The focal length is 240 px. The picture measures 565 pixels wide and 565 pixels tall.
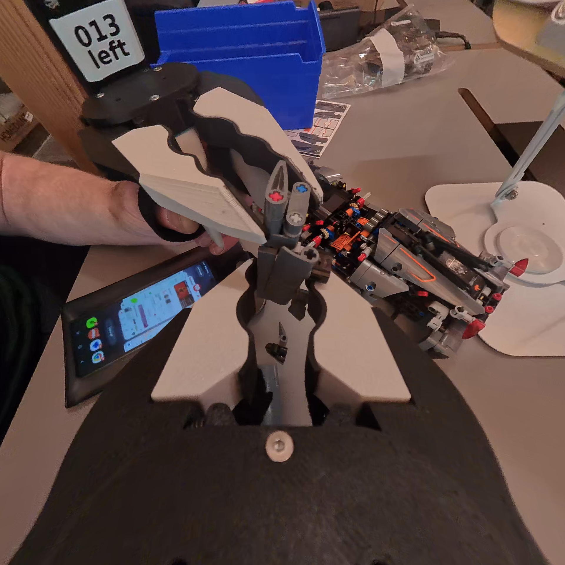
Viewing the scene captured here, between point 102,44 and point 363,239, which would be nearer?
point 102,44

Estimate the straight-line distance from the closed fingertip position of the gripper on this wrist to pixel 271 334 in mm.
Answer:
114

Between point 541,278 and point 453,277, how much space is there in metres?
0.137

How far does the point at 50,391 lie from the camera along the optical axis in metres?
0.227

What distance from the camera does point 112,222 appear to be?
237 millimetres

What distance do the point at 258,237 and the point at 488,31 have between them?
0.845m

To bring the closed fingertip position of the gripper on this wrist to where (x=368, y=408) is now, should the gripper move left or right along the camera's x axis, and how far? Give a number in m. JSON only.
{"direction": "right", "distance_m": 0.022}

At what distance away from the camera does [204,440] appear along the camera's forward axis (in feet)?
0.164

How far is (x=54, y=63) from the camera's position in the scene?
44.6 centimetres

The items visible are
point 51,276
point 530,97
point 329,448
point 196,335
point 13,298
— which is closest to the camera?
point 329,448

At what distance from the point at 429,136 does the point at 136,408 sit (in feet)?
1.628

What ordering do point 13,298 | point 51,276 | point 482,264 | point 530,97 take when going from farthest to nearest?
point 530,97
point 51,276
point 13,298
point 482,264

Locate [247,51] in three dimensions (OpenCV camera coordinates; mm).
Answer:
(-67, -444, 455)

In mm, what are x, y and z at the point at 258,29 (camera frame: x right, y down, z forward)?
(-44, -461, 432)

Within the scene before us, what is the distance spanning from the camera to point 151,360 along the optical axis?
0.235 feet

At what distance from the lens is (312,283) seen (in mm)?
108

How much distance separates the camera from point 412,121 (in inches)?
15.75

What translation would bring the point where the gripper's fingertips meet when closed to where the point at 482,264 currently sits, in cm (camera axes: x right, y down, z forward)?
(16.9, -0.1, 4.8)

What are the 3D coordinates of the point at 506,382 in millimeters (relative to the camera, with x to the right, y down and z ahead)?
(200, 90, 211)

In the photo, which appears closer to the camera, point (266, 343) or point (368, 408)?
point (368, 408)

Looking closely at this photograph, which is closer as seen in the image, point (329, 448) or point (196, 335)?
point (329, 448)

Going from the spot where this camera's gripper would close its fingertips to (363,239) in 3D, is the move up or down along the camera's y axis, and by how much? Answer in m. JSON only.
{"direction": "up", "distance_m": 0.027}

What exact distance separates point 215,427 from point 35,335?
406 millimetres

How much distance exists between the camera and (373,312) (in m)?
0.091

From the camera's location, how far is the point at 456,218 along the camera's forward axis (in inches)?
11.65

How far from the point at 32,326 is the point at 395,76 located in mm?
692

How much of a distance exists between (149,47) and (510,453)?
1161 millimetres
